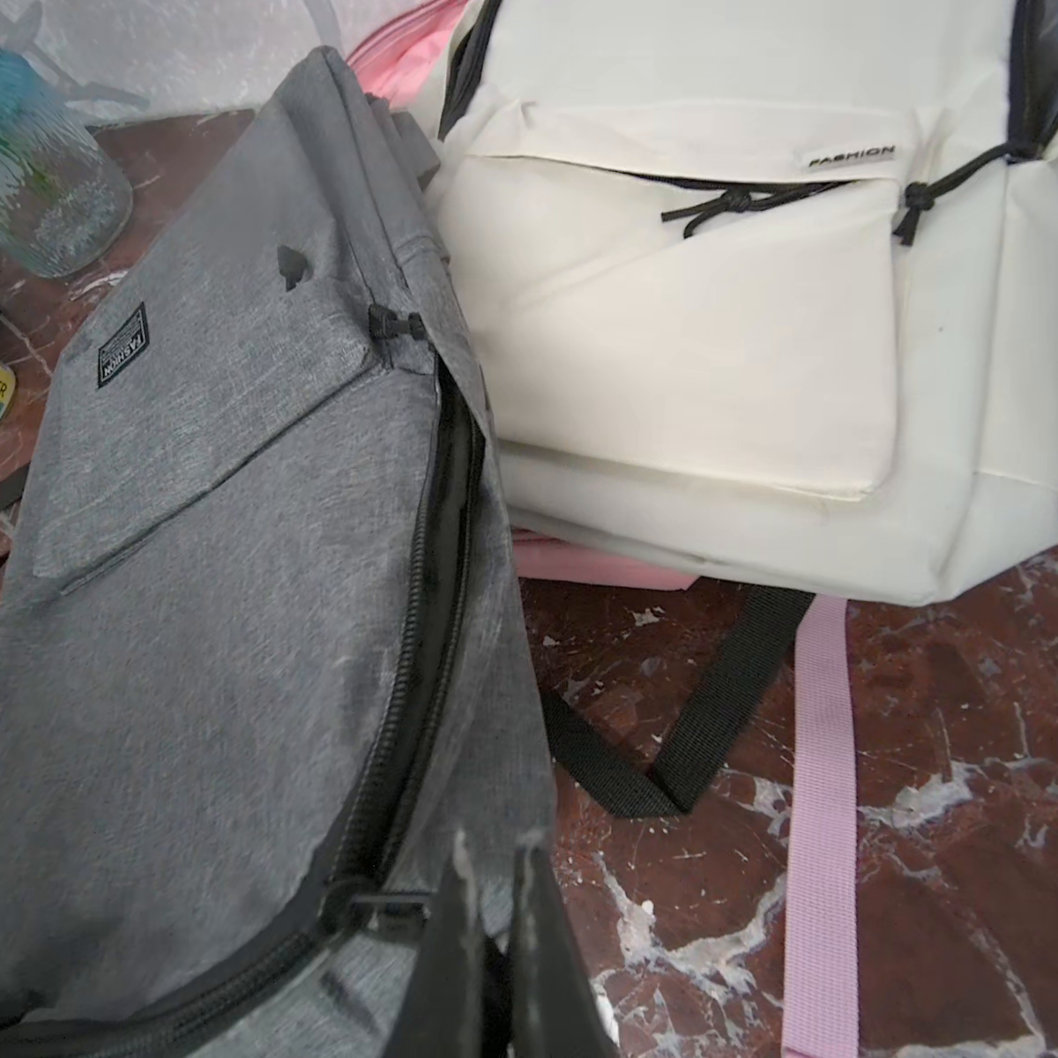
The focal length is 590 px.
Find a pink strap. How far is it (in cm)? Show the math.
Location: (822, 945)
Edge pixels: (790, 827), (855, 827)
Apparent size = 855 - 790 = 65 px
Real size ≈ 2.6 cm
Distance from the camera = focal length * real size / apparent size = 590 * 2.6 / 65 = 23.6 cm
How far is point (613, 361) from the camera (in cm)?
26.0
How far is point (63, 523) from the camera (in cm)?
29.5
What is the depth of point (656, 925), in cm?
25.5
